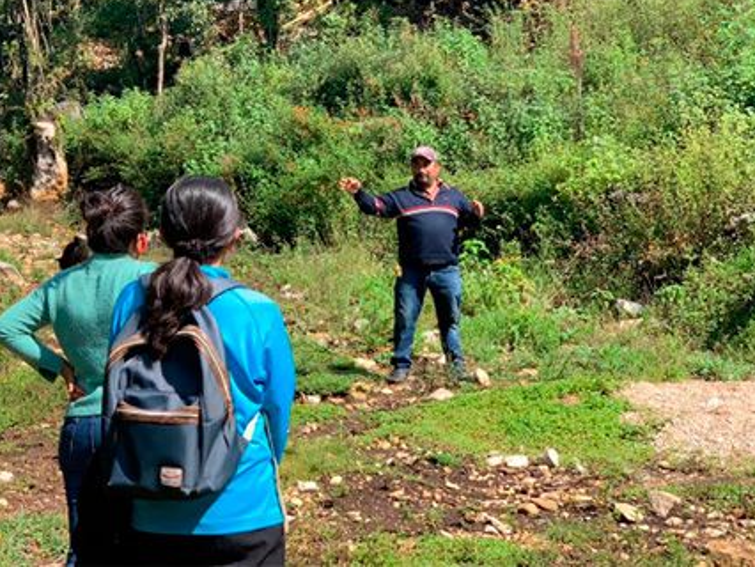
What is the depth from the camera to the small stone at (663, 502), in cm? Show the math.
Edges: (648, 500), (680, 500)
Actual size parallel to the image plane ≈ 15.5 cm
Apparent size = 680 − 648 = 32 px
Focal length ≈ 1130 px
Distance = focal length × actual size ÷ apparent size = 1130 × 15.5 ÷ 32 = 547.3 cm
